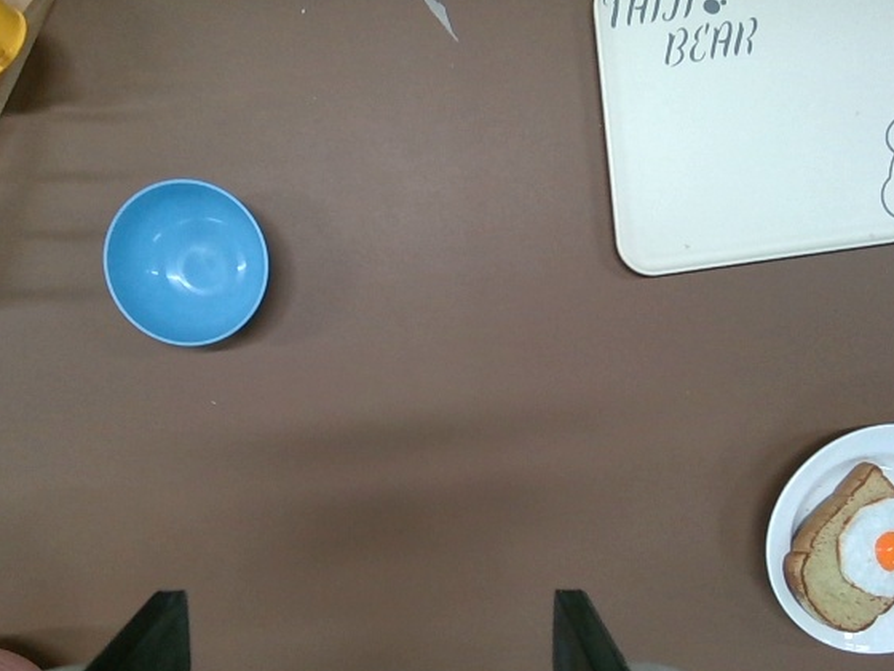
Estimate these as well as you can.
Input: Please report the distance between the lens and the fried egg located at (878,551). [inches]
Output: 21.4
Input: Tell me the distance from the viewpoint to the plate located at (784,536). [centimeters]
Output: 57.2
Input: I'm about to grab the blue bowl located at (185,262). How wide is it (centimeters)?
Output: 13.9
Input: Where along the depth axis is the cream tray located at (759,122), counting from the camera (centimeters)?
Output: 54.6
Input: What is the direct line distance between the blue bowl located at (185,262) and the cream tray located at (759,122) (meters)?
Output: 0.525
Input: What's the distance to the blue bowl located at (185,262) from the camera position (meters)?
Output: 0.550
